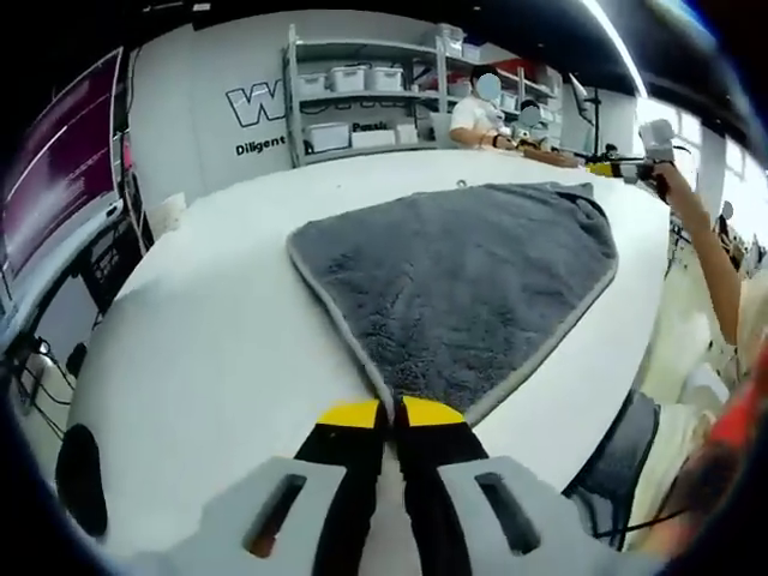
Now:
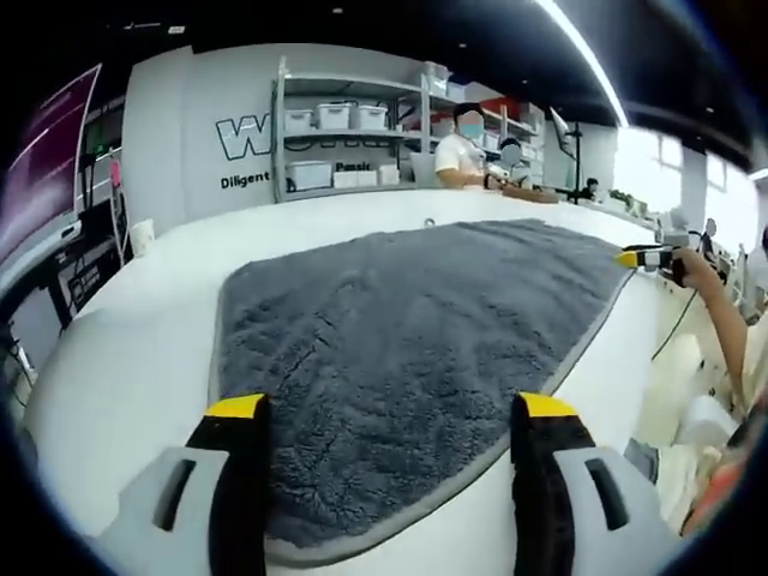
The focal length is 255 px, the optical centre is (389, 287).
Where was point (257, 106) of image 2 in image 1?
[267, 72]
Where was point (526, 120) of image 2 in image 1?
[544, 82]
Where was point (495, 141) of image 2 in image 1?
[512, 101]
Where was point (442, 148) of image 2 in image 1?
[459, 109]
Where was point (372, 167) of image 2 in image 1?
[389, 126]
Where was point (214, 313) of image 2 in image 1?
[288, 267]
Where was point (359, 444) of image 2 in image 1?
[456, 349]
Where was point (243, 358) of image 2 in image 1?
[340, 298]
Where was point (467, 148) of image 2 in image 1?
[485, 109]
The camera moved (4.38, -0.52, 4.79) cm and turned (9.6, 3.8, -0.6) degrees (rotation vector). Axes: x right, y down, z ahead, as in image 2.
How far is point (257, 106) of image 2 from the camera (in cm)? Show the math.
Match in image 1: (267, 72)
Lens distortion: too large to triangulate
Depth by eye: about 188.4 cm
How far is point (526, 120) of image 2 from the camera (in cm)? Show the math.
Match in image 1: (544, 82)
Lens distortion: too large to triangulate
Depth by eye: about 373.3 cm
